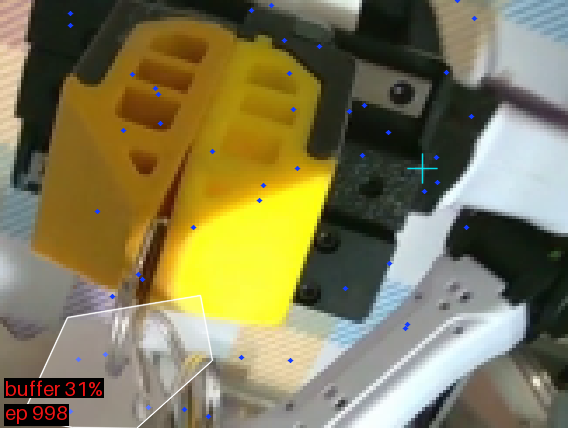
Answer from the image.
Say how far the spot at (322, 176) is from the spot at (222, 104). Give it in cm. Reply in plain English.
Straight-line distance, the spot at (322, 176) to the spot at (222, 104): 2.3 centimeters.
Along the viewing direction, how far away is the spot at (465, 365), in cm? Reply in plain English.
The spot at (465, 365) is at a depth of 50.6 centimeters.
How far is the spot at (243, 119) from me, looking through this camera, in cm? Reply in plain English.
Judging by eye, the spot at (243, 119) is 14.1 centimeters from the camera.
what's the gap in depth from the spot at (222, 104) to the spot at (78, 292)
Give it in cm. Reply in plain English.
Subtracting the depth of the spot at (222, 104) from that of the spot at (78, 292) gives 63.6 centimeters.
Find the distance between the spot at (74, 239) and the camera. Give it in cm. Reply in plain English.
From where the picture was taken, the spot at (74, 239) is about 13.1 centimeters away.
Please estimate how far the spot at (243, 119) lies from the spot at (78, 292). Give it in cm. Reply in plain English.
The estimated distance from the spot at (78, 292) to the spot at (243, 119) is 67.5 centimeters.
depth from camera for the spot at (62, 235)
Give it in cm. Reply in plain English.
From where the picture was taken, the spot at (62, 235) is about 13.4 centimeters away.
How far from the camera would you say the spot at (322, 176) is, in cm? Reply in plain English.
The camera's distance to the spot at (322, 176) comes out to 13.6 centimeters.
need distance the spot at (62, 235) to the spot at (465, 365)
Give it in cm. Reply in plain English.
distance from the spot at (62, 235) to the spot at (465, 365) is roughly 41.1 centimeters
